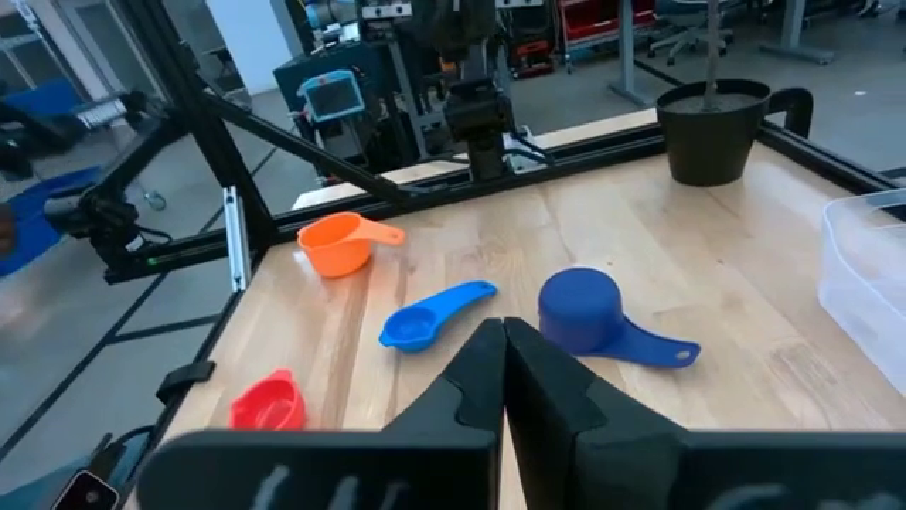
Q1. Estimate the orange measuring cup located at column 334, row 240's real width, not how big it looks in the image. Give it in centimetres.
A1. Around 9.6 centimetres, I'd say.

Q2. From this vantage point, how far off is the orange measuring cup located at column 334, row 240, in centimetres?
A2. Close to 58.3 centimetres.

